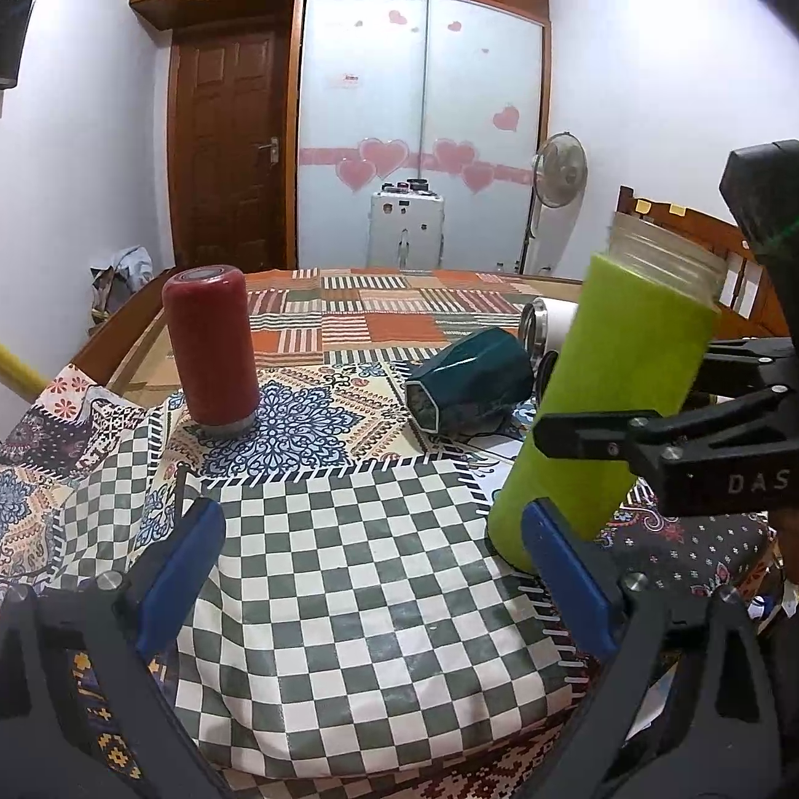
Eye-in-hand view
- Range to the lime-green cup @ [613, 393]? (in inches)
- 4.5 inches.
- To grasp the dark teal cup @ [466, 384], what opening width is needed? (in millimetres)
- 101 millimetres.
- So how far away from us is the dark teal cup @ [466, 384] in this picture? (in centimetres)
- 25.7 centimetres.
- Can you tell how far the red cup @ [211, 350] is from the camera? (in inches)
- 9.1 inches.
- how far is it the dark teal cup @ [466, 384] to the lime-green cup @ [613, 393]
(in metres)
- 0.145 metres.
